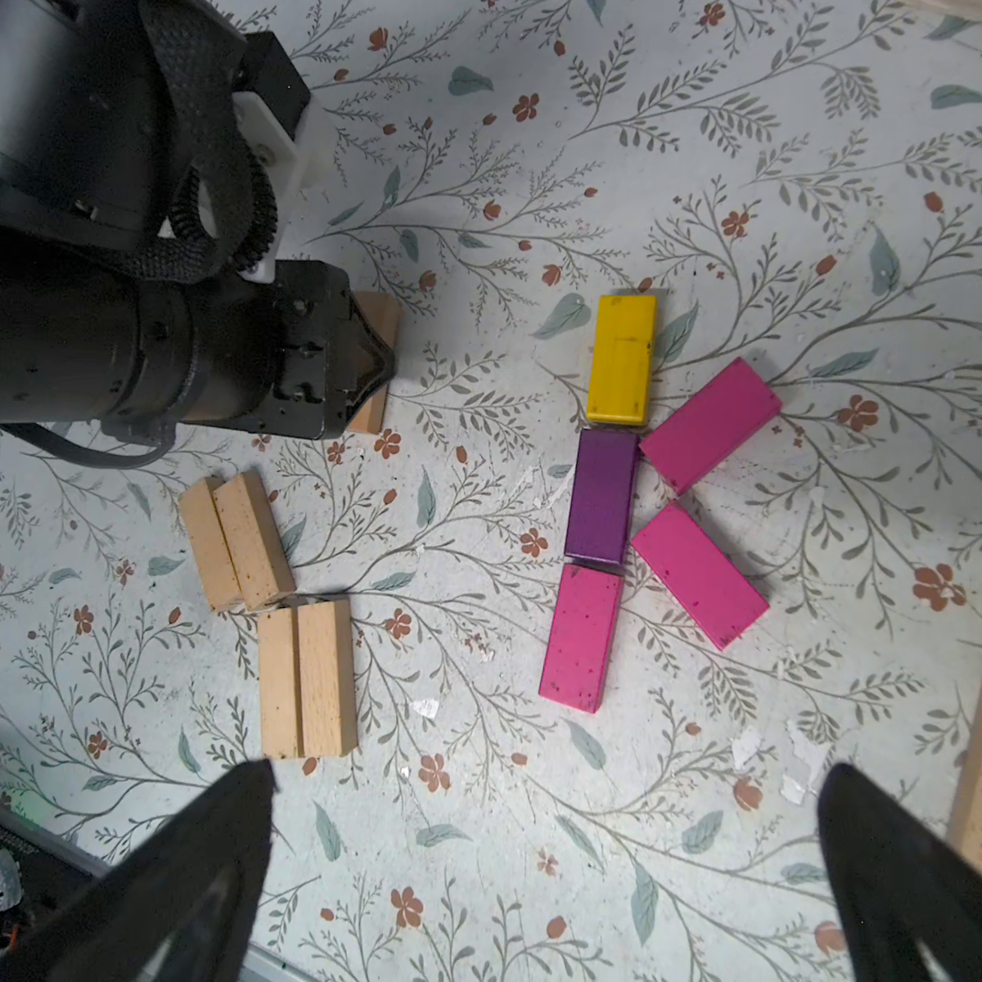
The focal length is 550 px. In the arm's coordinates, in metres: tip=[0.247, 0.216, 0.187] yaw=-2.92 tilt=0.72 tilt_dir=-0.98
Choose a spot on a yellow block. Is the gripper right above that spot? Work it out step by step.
Yellow block: pixel (621, 358)
Where the gripper would land: (665, 670)
Gap right in the picture ≈ -0.014 m
Gap up in the picture ≈ 0.141 m
Picture right, in the arm's axes = (cos(yaw), sin(yaw)) = (cos(-2.92), sin(-2.92)) = (-0.976, -0.220)
Picture up, in the arm's axes = (-sin(yaw), cos(yaw)) = (0.220, -0.976)
Move = gap right · picture right + gap up · picture up = -0.014 · (-0.976, -0.220) + 0.141 · (0.220, -0.976) = (0.045, -0.135) m
Target = tip + move = (0.247, 0.216) + (0.045, -0.135) = (0.292, 0.081) m
Length of the move = √(0.045² + (-0.135)²) = 0.142 m
Lined up (within 0.02 m)? 0.142 ≥ 0.02, so no
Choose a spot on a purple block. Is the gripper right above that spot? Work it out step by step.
Purple block: pixel (601, 497)
Where the gripper would land: (665, 670)
Gap right in the picture ≈ -0.027 m
Gap up in the picture ≈ 0.076 m
Picture right, in the arm's axes = (cos(yaw), sin(yaw)) = (cos(-2.92), sin(-2.92)) = (-0.976, -0.220)
Picture up, in the arm's axes = (-sin(yaw), cos(yaw)) = (0.220, -0.976)
Move = gap right · picture right + gap up · picture up = -0.027 · (-0.976, -0.220) + 0.076 · (0.220, -0.976) = (0.043, -0.068) m
Target = tip + move = (0.247, 0.216) + (0.043, -0.068) = (0.290, 0.148) m
Length of the move = √(0.043² + (-0.068)²) = 0.080 m
Lined up (within 0.02 m)? 0.080 ≥ 0.02, so no
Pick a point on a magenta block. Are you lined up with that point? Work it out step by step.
Magenta block: pixel (580, 638)
Where the gripper would land: (665, 670)
Gap right in the picture ≈ -0.038 m
Gap up in the picture ≈ 0.014 m
Picture right, in the arm's axes = (cos(yaw), sin(yaw)) = (cos(-2.92), sin(-2.92)) = (-0.976, -0.220)
Picture up, in the arm's axes = (-sin(yaw), cos(yaw)) = (0.220, -0.976)
Move = gap right · picture right + gap up · picture up = -0.038 · (-0.976, -0.220) + 0.014 · (0.220, -0.976) = (0.040, -0.005) m
Target = tip + move = (0.247, 0.216) + (0.040, -0.005) = (0.287, 0.211) m
Length of the move = √(0.040² + (-0.005)²) = 0.040 m
Lined up (within 0.02 m)? 0.040 ≥ 0.02, so no
